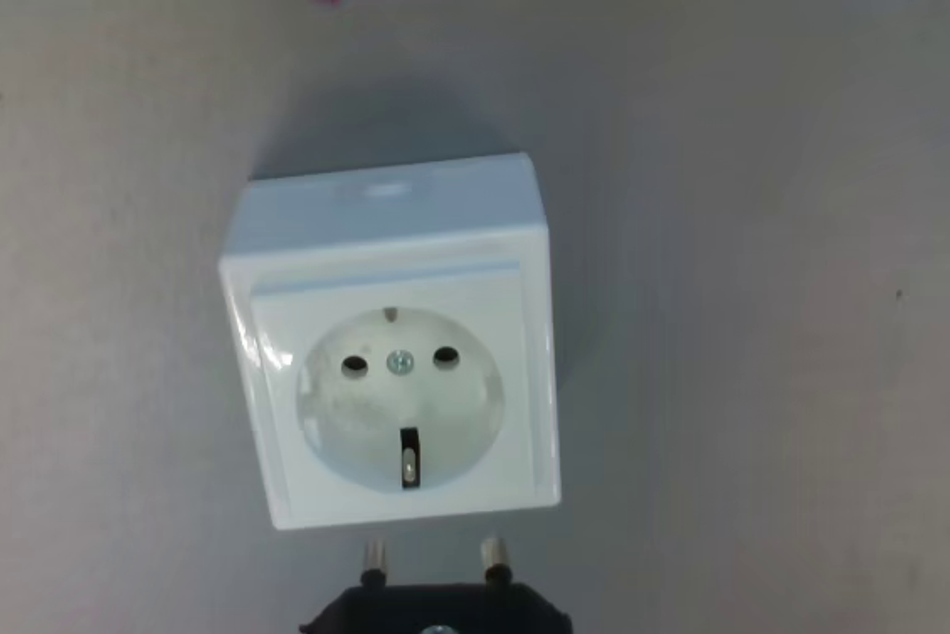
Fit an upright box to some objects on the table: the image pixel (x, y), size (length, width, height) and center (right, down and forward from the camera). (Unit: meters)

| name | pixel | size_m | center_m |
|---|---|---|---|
| white power socket | [392, 325] | [0.060, 0.057, 0.051] | [-0.015, 0.003, 0.208] |

